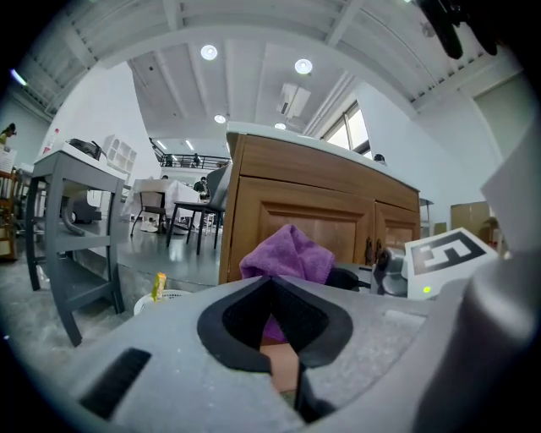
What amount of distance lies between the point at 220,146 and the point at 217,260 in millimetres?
6246

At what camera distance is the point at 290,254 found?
122 mm

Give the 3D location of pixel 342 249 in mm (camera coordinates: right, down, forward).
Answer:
(131, 65, 211)

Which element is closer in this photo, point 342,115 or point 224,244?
point 224,244

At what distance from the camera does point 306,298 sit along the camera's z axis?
6.6cm

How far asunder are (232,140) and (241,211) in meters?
0.124

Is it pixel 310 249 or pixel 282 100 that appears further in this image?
pixel 282 100

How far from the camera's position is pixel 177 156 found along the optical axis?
5.168 meters

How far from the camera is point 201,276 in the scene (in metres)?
0.563

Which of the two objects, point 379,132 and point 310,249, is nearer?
point 310,249

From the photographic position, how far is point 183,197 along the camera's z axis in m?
1.228

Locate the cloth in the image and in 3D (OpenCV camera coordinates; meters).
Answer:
(287, 253), at (0.017, 0.039, 0.122)

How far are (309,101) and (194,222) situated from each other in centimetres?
539.4

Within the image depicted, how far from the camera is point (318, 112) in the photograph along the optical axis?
397.5 cm

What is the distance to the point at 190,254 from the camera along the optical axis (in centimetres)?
89.1

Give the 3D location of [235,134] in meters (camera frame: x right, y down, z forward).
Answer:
(-0.058, -0.130, 0.185)

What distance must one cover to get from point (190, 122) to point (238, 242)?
21.236ft

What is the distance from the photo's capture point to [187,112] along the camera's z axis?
12.338ft
